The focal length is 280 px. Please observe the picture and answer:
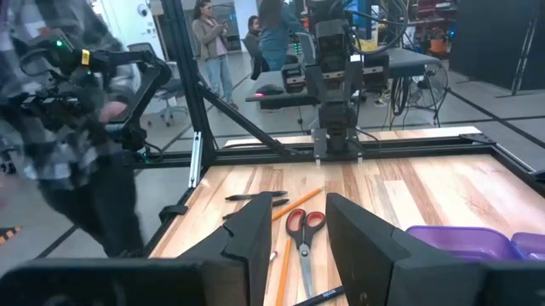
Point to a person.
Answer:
[77,127]

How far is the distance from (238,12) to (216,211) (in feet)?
12.701

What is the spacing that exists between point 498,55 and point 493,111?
46.08 inches

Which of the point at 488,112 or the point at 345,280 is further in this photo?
the point at 488,112

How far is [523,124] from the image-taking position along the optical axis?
272.6cm

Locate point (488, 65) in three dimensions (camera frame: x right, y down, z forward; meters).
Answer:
(3.020, -1.262, 3.816)

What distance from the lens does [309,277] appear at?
1.373ft

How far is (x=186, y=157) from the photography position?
2.673ft

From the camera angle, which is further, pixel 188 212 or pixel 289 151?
pixel 289 151

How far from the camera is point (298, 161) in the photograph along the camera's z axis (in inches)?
29.84

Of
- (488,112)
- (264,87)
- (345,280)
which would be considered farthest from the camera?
(488,112)

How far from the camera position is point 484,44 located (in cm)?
380.2

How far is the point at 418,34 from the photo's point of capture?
4.511 metres

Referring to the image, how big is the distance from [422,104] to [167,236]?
315.2 centimetres

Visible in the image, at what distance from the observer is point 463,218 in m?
0.486

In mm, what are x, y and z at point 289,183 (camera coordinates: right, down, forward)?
(43, 67, 664)

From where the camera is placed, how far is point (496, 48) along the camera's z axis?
3.656m

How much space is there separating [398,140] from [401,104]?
2.956 feet
